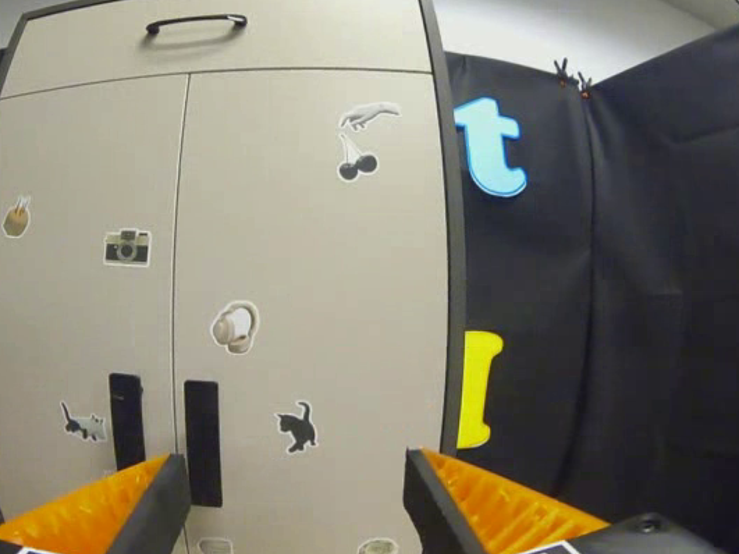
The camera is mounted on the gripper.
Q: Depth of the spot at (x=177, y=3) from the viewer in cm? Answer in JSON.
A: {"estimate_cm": 36}
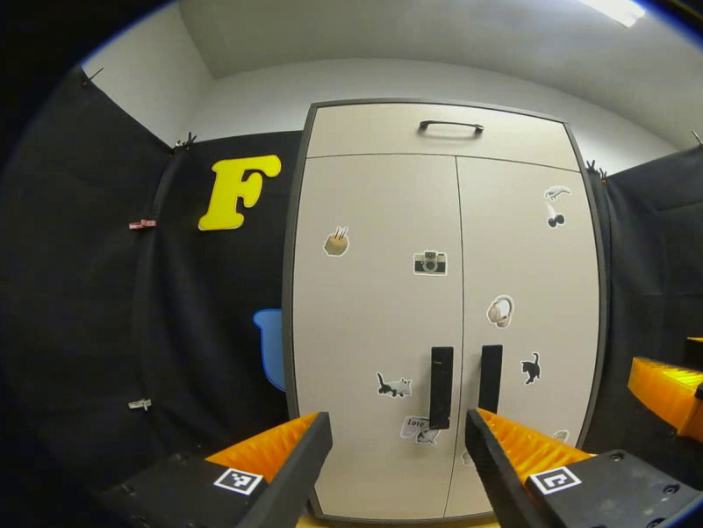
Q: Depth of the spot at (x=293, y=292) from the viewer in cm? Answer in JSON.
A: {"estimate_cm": 42}
